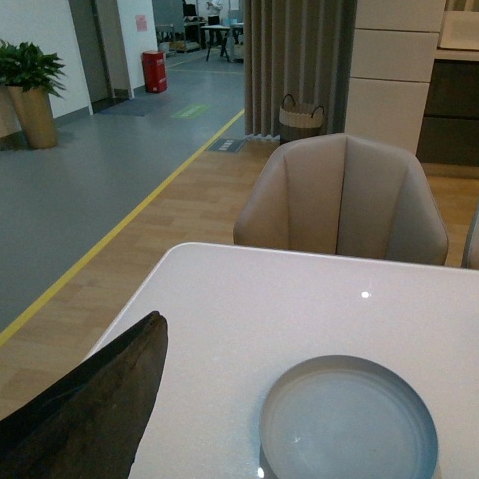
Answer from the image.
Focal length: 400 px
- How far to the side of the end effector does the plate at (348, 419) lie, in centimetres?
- 5.7 cm to the right
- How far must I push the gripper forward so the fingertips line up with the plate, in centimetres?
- ~22.3 cm
